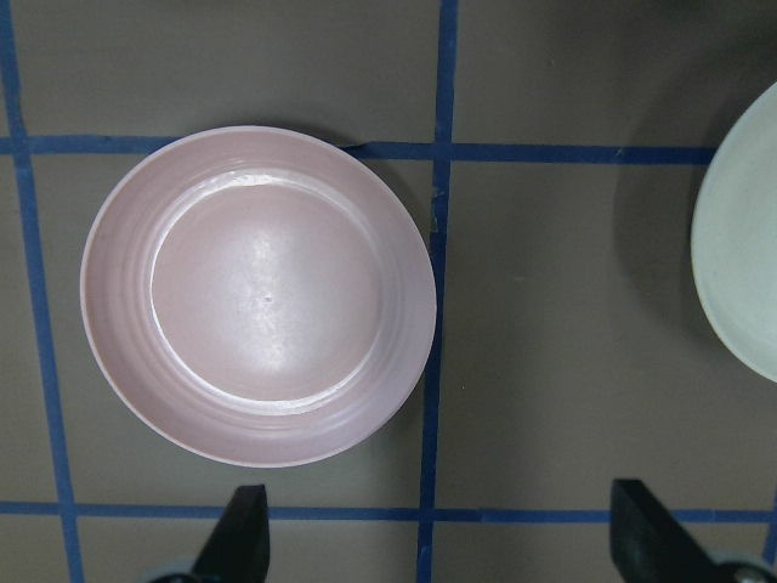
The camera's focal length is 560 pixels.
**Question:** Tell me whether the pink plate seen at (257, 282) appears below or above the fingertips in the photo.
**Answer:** above

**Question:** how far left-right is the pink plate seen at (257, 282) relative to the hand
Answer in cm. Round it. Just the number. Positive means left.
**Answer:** 10

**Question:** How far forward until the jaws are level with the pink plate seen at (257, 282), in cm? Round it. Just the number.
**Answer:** 19

